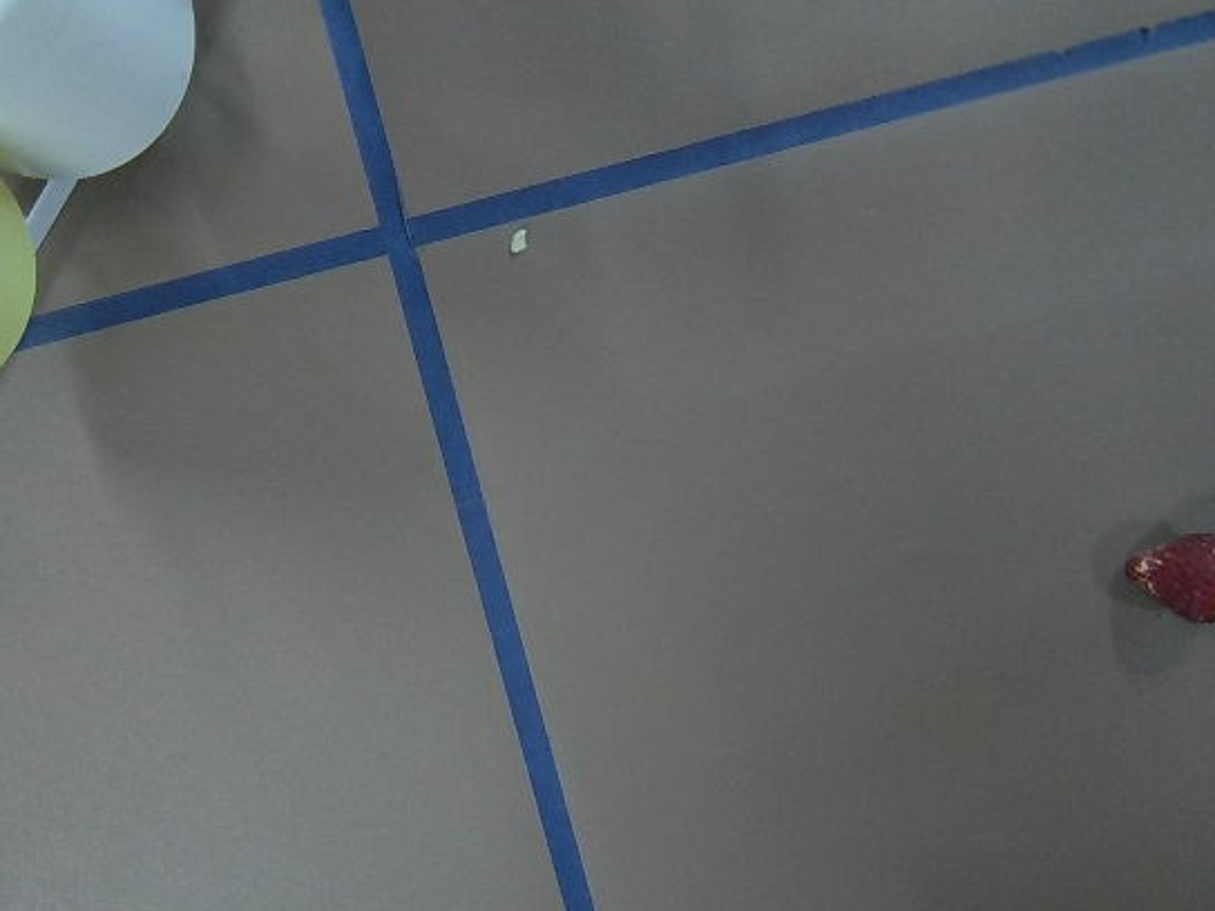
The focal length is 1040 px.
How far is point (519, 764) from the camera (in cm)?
35.5
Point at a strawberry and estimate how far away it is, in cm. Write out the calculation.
Pixel: (1189, 577)
Opposite edges: (1179, 536), (1179, 615)
Apparent size = 615 − 536 = 79 px
True size ≈ 2.6 cm
Distance = focal length × true size / apparent size = 1040 × 2.6 / 79 = 34.2 cm
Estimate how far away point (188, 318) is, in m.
0.34
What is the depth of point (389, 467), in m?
0.35
